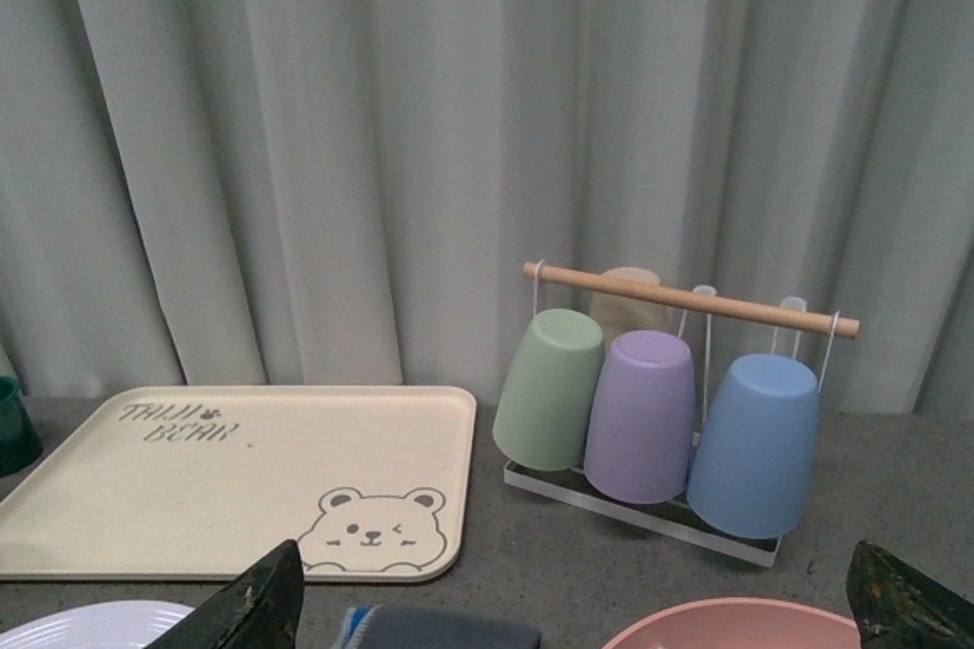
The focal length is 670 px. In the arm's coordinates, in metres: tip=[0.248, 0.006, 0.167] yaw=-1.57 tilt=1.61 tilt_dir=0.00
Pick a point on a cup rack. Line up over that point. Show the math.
Cup rack: at (687, 301)
Where the gripper would land: below the picture
Offset right in the picture ~ 0.123 m
Offset up in the picture ~ 0.401 m
Picture right, in the arm's axes = (cos(yaw), sin(yaw)) = (cos(-1.57), sin(-1.57)) = (0.001, -1.000)
Picture up, in the arm's axes = (-sin(yaw), cos(yaw)) = (1.000, 0.001)
Move = offset right * picture right + offset up * picture up = 0.123 * (0.001, -1.000) + 0.401 * (1.000, 0.001) = (0.401, -0.123) m
Target = tip + move = (0.248, 0.006) + (0.401, -0.123) = (0.649, -0.117) m
Distance to move = sqrt(0.401**2 + (-0.123)**2) = 0.419 m
Lined up to begin with (within 0.02 m)? 0.419 >= 0.02, so no
